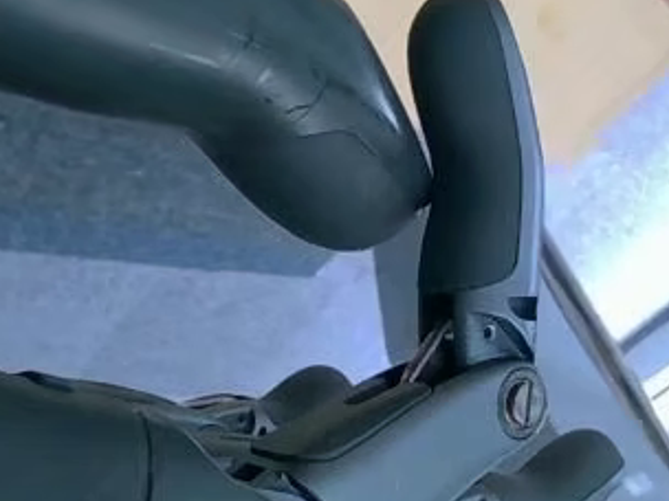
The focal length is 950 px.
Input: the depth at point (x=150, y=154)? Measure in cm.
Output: 165 cm
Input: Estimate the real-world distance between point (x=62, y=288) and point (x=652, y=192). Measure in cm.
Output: 164 cm
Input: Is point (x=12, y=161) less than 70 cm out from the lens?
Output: no
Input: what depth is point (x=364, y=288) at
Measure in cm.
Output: 237 cm
